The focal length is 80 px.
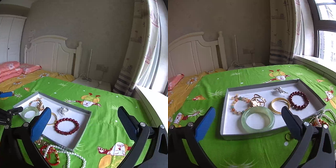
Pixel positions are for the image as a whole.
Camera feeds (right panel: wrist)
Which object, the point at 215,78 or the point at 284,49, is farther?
the point at 284,49

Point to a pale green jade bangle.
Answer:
[257,119]

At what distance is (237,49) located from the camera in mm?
1071

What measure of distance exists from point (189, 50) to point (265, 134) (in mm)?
1377

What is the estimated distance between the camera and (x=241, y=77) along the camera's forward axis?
420mm

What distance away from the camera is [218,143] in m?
0.13

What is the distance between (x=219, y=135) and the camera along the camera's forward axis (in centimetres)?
14.8

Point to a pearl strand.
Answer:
(328, 116)

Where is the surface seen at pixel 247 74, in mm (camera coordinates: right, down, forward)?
(-27, -55, 451)

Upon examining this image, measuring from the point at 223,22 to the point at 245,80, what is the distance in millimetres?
1051

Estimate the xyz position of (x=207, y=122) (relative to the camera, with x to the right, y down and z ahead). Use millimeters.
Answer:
(-54, 47, 79)

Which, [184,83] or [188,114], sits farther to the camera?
[184,83]

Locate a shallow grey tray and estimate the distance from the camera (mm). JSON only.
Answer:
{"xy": [228, 103], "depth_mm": 236}

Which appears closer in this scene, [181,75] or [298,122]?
[298,122]

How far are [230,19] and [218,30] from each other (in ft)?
0.78

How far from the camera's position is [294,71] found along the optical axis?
46.2cm

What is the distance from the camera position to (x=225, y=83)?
0.37 meters

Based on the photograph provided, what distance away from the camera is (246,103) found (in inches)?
9.45

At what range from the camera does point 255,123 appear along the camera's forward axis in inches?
6.94

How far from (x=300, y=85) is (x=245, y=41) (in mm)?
1021
